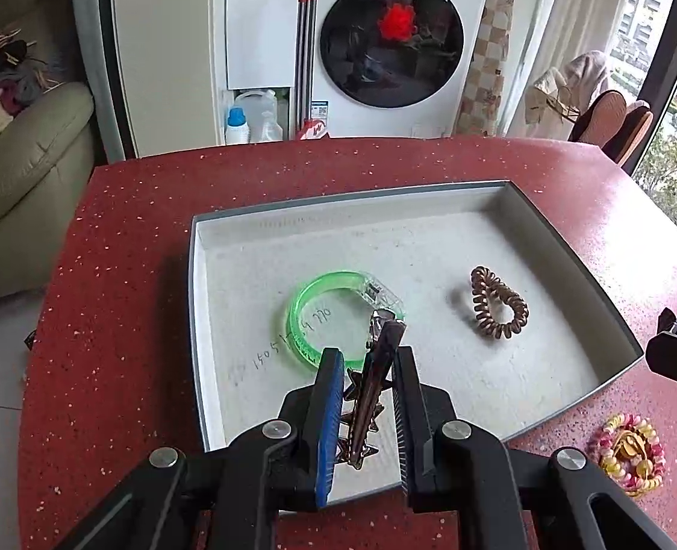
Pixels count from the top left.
Which of the surface at 334,110 and the surface at 157,226 is the camera farther from?
Of the surface at 334,110 and the surface at 157,226, the one farther from the camera is the surface at 334,110.

Which of the surface at 368,384 and the surface at 452,531 is the camera farther from?
Of the surface at 368,384 and the surface at 452,531, the one farther from the camera is the surface at 452,531.

Which of the surface at 429,453 and the surface at 298,380 is the camera farther from?
Of the surface at 429,453 and the surface at 298,380, the one farther from the camera is the surface at 298,380.

Depth to the surface at 232,421, please. Measure in cm. A rough figure will do.
The surface at 232,421 sits 20 centimetres from the camera.

how far away is the surface at 368,384 from the surface at 157,226
Measure in cm. A rough figure will do.
Taking depth into account, the surface at 157,226 and the surface at 368,384 are 27 centimetres apart.

